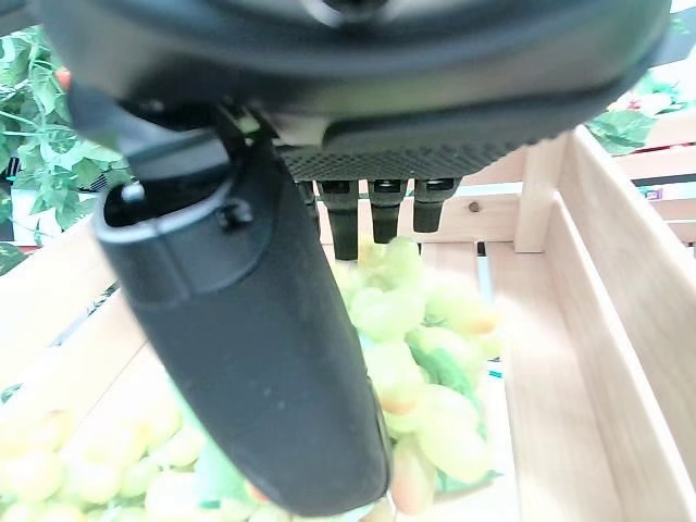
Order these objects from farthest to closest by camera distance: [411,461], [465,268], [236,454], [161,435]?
[465,268] → [161,435] → [411,461] → [236,454]

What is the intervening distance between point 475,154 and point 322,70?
1.53 inches

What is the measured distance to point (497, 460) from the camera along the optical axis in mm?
162

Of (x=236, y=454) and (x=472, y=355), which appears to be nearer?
(x=236, y=454)

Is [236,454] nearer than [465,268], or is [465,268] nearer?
[236,454]

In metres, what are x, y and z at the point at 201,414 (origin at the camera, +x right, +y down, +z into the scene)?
(-0.028, 0.028, 0.063)

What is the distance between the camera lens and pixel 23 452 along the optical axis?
0.567 ft

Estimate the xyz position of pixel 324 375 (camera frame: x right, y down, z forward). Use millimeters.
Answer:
(-4, 21, 64)

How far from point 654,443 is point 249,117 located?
0.173m

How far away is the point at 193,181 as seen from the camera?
2.08 inches

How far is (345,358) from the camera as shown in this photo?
6.8 cm

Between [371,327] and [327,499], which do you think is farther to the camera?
[371,327]

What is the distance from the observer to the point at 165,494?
0.140 m

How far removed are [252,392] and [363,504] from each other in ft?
0.166

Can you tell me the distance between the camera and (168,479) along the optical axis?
14.5 centimetres

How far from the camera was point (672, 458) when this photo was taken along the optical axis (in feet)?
0.353

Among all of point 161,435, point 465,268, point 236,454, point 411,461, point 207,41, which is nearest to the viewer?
point 207,41

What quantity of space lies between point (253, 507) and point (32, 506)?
0.411ft

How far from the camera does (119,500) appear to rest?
16.6 centimetres

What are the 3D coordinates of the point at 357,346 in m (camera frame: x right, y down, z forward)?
(0.002, 0.017, 0.074)

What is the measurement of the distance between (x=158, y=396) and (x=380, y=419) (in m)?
0.208

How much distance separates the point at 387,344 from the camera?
13.1 centimetres
